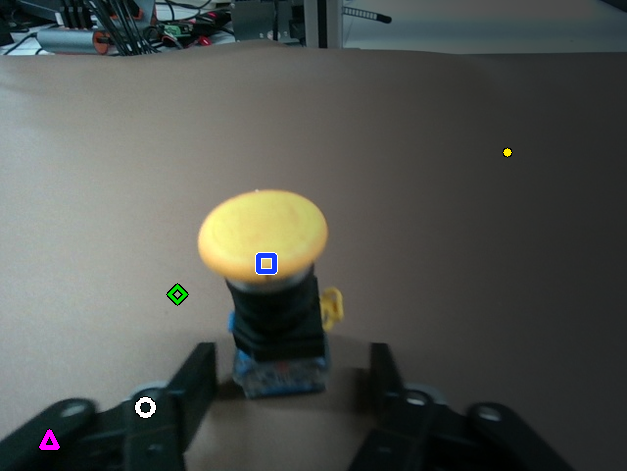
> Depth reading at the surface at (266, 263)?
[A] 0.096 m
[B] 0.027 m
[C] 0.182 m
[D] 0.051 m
[A] 0.096 m
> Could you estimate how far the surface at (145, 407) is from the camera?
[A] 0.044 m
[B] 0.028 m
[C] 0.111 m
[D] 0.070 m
[C] 0.111 m
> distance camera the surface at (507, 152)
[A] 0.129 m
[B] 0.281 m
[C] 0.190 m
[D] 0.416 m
[B] 0.281 m
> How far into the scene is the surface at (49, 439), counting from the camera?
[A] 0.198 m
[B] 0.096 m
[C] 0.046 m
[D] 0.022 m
[B] 0.096 m
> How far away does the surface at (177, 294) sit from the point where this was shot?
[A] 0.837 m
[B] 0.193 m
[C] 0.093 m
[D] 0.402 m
[B] 0.193 m
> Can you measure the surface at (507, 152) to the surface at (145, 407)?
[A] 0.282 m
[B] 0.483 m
[A] 0.282 m
